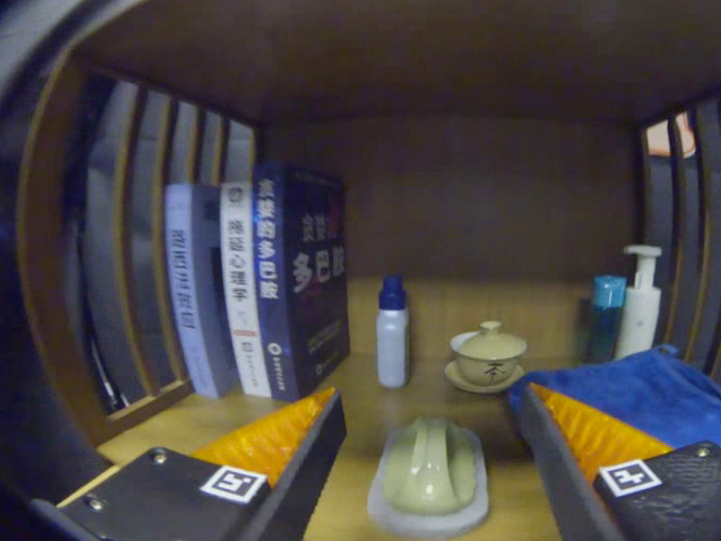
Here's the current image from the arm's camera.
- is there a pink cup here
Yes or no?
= No
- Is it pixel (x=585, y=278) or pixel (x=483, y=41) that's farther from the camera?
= pixel (x=585, y=278)
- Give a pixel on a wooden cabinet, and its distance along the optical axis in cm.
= (x=438, y=11), 17.5 centimeters
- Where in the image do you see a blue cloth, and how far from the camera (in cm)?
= (x=653, y=392), 19.1 centimeters
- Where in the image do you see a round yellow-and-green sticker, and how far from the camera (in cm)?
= No round yellow-and-green sticker visible
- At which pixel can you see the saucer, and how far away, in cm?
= (x=483, y=387), 33.4 centimeters
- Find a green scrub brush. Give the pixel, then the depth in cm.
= (x=427, y=479), 16.8 centimeters
